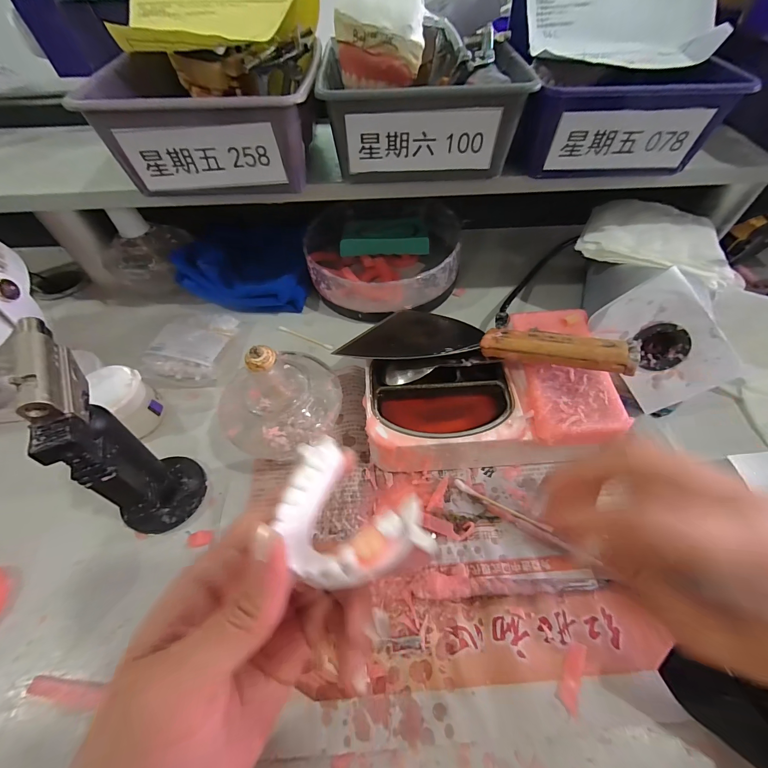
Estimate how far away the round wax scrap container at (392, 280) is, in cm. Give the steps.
Edge pixels: (303, 248), (461, 248)
Physical size ≈ 19.2 cm
Size in pixels = 461 - 303 = 158 px
Focal length ≈ 340 px
Distance = focal length × physical size / size in pixels = 340 × 19.2 / 158 = 41.3 cm
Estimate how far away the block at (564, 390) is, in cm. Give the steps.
Edge pixels: (538, 311), (592, 444)
Physical size ≈ 11.3 cm
Size in pixels = √((592 - 538)² + (444 - 311)²) = 144 px
Distance = focal length × physical size / size in pixels = 340 × 11.3 / 144 = 26.7 cm
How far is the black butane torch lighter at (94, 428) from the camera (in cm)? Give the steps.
Edge pixels: (1, 352), (186, 520)
Physical size ≈ 16.2 cm
Size in pixels = √((186 - 1)² + (520 - 352)²) = 250 px
Distance = focal length × physical size / size in pixels = 340 × 16.2 / 250 = 22.0 cm
